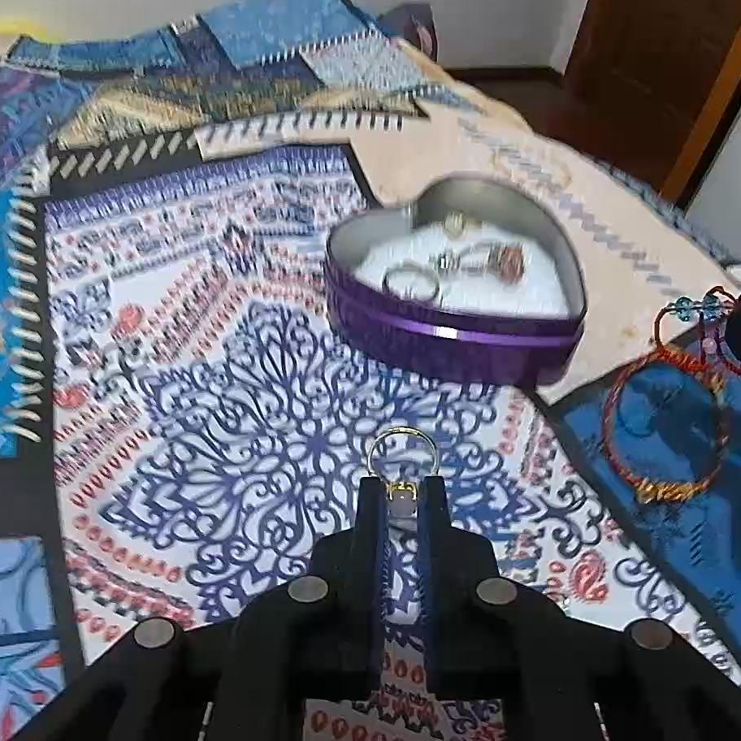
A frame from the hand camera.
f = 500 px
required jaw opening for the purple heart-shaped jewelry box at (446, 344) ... 3.7 inches.
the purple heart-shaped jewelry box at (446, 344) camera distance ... 6.7 inches.
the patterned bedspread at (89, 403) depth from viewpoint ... 6.0 inches.
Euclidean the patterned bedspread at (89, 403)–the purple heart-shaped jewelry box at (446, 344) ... 5.1 inches.
